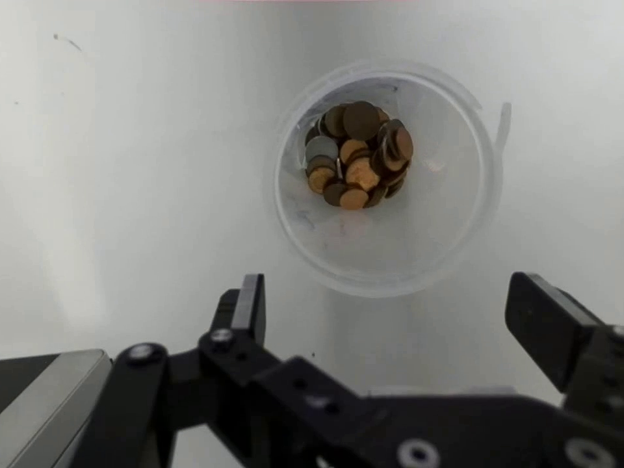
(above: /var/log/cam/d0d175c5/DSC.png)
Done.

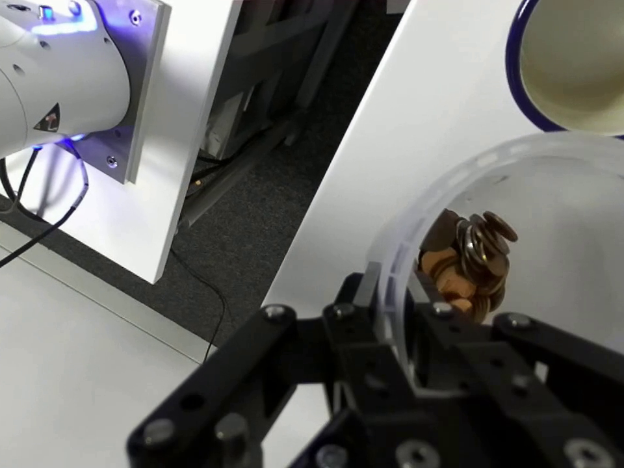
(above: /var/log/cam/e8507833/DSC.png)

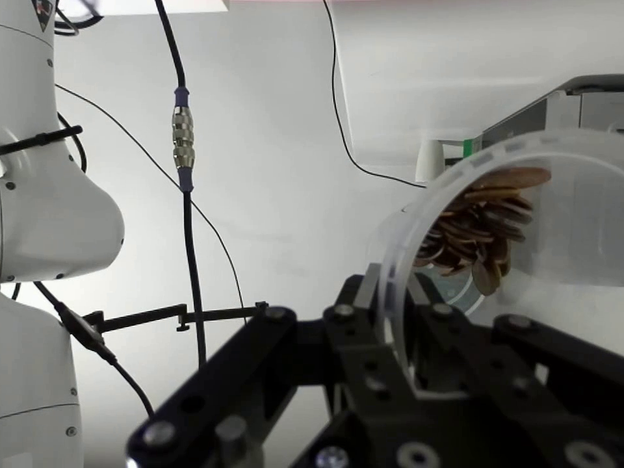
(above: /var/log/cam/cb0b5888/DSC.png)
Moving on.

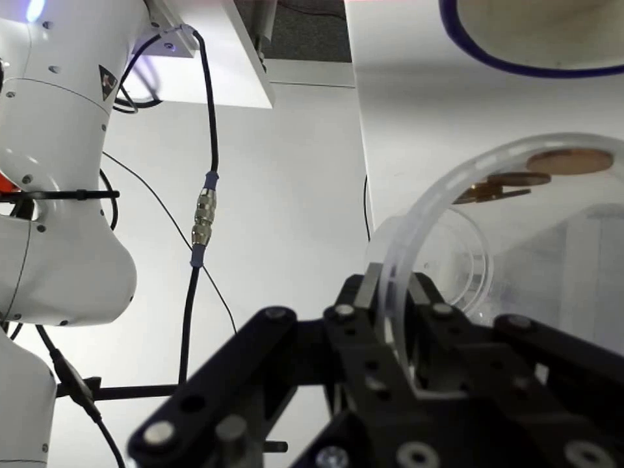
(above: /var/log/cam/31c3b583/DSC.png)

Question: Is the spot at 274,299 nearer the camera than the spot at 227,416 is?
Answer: No

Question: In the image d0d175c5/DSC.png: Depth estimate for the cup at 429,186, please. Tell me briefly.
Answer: Roughly 32.9 centimeters.

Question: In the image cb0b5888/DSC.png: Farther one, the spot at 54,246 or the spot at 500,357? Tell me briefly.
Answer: I think the spot at 54,246.

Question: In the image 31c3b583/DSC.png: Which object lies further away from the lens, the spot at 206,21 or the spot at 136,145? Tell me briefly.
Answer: Farther: the spot at 136,145

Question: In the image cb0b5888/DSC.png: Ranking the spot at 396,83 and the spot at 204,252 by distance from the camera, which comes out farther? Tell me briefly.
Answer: It would be the spot at 204,252.

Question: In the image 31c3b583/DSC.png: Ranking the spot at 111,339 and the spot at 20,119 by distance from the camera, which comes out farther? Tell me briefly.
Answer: I'd go with the spot at 111,339.

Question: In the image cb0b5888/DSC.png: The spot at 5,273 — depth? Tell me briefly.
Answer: Estimated at 42.7 centimeters.

